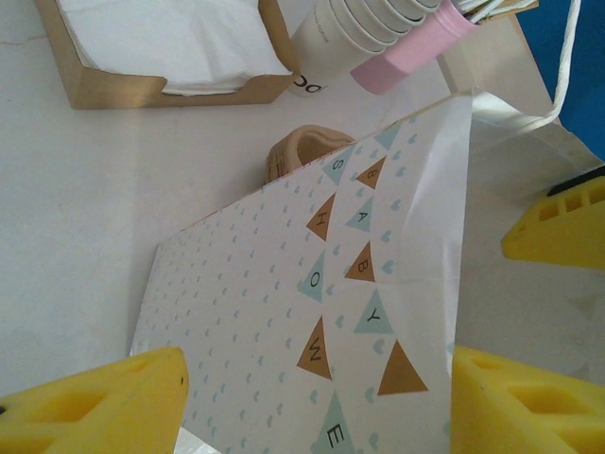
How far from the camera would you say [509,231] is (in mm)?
207

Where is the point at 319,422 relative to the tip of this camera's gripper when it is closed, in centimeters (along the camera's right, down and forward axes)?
(0.3, 1.7, 0.4)

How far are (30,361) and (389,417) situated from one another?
25.5 cm

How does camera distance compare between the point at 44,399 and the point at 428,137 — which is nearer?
the point at 44,399

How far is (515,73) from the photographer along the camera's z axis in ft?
2.256

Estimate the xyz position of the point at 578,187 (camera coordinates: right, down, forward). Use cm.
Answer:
(13.4, -1.9, 17.8)

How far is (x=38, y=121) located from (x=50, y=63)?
5.3 centimetres

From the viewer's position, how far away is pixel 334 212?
128 mm

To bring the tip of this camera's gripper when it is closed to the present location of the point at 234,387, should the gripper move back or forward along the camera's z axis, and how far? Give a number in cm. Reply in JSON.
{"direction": "forward", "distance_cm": 4.4}

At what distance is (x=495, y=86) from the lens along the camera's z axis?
2.349 feet

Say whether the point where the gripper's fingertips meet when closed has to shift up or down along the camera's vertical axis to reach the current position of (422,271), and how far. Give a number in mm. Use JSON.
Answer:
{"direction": "up", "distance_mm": 24}

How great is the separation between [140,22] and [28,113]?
0.371ft

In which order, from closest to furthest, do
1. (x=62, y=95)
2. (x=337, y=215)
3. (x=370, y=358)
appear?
(x=370, y=358), (x=337, y=215), (x=62, y=95)

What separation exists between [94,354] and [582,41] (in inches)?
31.81

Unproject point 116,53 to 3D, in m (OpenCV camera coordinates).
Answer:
(-0.142, -0.132, 0.281)

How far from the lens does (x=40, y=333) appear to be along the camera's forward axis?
24.5cm

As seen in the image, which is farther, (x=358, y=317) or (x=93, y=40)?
(x=93, y=40)

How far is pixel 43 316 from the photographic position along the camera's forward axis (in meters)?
0.248

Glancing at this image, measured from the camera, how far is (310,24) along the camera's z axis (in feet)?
1.240

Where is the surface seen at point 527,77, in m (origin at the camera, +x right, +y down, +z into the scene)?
(0.413, -0.274, 0.675)

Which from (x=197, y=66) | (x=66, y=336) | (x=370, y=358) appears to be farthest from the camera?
(x=197, y=66)

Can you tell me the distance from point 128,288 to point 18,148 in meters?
0.128

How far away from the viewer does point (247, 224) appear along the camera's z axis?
18.1 cm

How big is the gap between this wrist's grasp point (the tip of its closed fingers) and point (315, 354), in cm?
1.6

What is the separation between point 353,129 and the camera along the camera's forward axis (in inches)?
19.65

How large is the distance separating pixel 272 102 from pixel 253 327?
33.6 centimetres

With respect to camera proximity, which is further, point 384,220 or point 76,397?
point 384,220
